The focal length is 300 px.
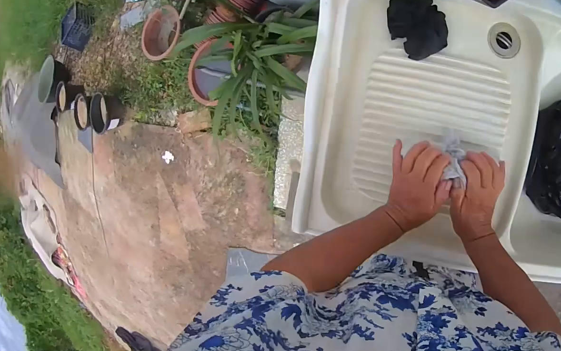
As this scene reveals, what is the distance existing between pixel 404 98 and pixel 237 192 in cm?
136.0

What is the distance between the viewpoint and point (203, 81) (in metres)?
1.430

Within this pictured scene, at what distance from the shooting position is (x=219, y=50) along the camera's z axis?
42.56 inches

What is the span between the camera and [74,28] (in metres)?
2.254

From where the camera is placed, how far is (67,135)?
282.6cm

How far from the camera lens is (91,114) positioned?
1939mm

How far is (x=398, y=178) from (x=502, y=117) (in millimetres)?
232

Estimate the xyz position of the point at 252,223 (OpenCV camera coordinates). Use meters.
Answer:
(-0.171, 0.288, 1.751)

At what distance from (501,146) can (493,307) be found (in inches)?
11.82

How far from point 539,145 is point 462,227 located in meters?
0.265

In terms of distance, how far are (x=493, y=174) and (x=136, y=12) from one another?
97.38 inches

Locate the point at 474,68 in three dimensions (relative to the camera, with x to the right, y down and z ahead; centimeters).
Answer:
(33.9, -18.6, 41.1)

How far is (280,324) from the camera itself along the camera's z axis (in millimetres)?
244

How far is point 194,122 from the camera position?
169.7cm

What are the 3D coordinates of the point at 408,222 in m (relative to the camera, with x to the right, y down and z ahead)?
(0.192, 0.074, 0.414)

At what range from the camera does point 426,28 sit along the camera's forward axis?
0.413 m

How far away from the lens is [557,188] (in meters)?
0.398

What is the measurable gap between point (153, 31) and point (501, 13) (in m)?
1.978
